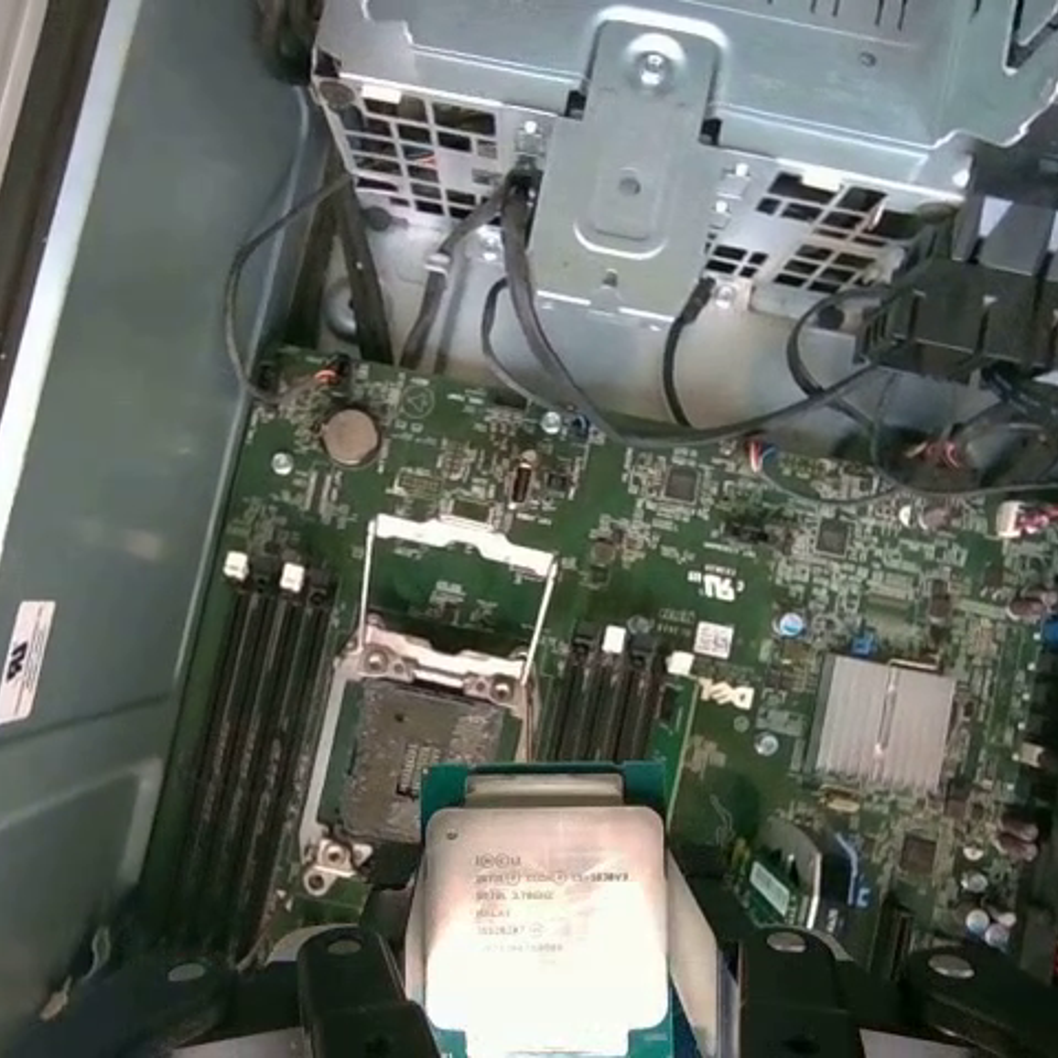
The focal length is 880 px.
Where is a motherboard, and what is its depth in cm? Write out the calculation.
Position in the image: (466, 578)
Edge pixels: (197, 640), (1020, 807)
Span in the image = sqrt((1020 - 197)^2 + (807 - 640)^2) = 840 px
True span: about 30.6 cm
Distance from the camera = focal length * true span / span in the image = 880 * 30.6 / 840 = 32.1 cm
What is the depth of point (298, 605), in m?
0.32
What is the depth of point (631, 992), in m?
0.15
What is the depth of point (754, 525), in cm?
32.1
